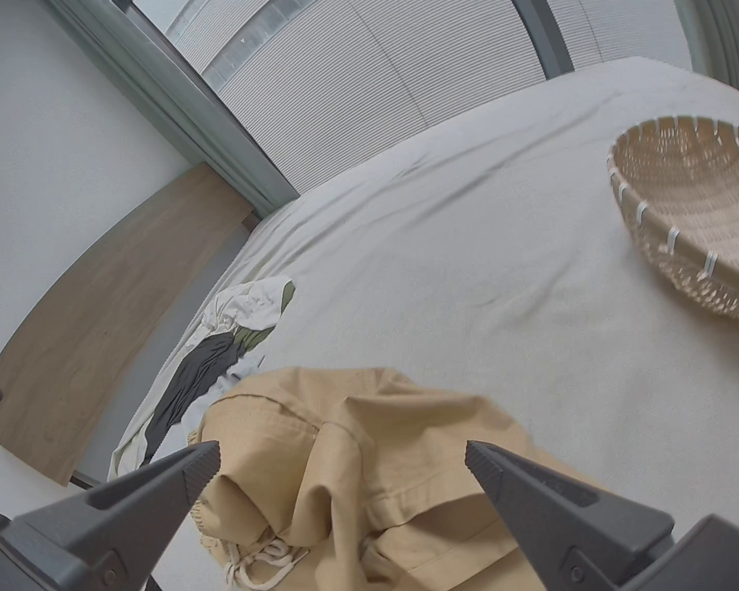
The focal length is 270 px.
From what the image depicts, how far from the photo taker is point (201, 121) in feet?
3.23

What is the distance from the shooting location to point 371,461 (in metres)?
0.16

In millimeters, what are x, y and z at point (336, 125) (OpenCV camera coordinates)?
(-138, -788, 1114)

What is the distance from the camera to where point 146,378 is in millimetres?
733

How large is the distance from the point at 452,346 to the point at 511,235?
17.5 centimetres

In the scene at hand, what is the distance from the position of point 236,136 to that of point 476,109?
1050mm

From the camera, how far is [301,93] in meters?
1.03

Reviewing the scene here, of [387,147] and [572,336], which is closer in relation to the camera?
[572,336]

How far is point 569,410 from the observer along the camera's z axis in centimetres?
16.8

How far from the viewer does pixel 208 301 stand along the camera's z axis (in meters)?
0.94

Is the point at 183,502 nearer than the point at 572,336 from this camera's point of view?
Yes

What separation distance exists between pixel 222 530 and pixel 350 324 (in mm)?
294

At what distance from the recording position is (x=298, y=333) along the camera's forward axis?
1.461 feet

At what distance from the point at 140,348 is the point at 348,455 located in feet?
3.23

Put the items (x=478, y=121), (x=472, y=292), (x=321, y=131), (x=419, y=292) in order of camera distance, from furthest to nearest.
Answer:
(x=321, y=131) → (x=478, y=121) → (x=419, y=292) → (x=472, y=292)

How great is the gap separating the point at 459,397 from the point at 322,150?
52.29 inches

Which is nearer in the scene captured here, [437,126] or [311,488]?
[311,488]

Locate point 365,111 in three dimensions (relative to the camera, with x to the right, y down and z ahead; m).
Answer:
(-0.002, -0.812, 1.053)

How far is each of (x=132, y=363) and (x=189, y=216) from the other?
69.4 centimetres

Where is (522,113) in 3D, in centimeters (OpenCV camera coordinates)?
(41.7, -48.5, 59.2)

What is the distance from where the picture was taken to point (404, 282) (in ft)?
1.26

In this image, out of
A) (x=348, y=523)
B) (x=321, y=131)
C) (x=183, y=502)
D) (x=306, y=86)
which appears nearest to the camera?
(x=183, y=502)

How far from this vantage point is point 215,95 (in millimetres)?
1032
